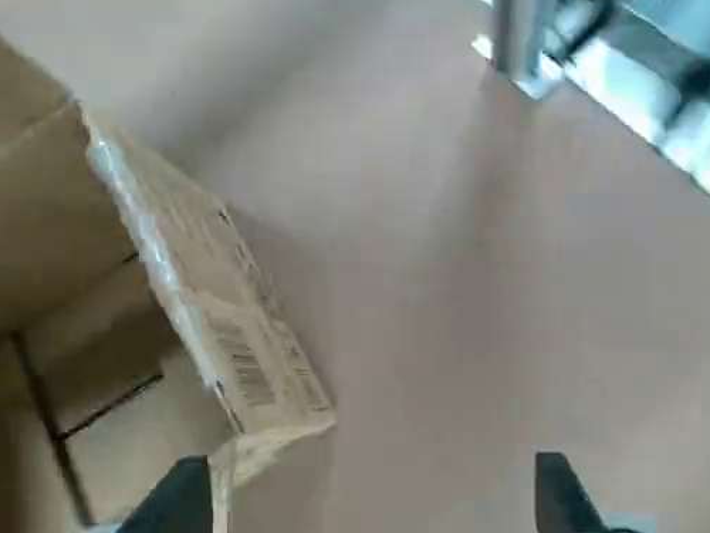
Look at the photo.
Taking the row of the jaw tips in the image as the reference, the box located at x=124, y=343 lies above it.
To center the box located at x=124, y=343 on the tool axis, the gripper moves 25.1 cm left and 5.7 cm down.
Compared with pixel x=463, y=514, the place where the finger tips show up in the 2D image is higher.
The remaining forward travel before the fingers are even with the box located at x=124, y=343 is 33.8 cm.
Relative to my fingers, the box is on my left.
